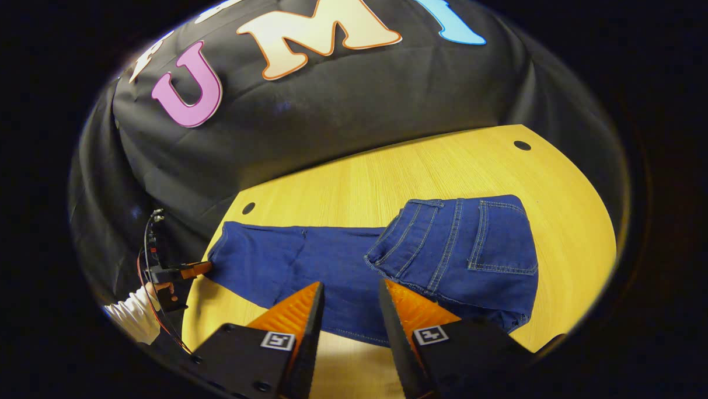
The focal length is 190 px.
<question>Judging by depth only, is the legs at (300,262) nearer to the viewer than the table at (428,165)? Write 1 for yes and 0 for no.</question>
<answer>1</answer>
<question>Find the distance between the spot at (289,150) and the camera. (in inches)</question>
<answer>20.7 in</answer>
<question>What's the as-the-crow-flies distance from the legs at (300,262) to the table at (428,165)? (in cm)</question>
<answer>37.5 cm</answer>
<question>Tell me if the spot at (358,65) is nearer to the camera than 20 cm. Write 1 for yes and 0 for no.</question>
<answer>0</answer>
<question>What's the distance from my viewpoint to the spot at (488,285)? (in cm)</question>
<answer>16.2 cm</answer>
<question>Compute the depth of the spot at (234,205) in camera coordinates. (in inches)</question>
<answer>24.5 in</answer>
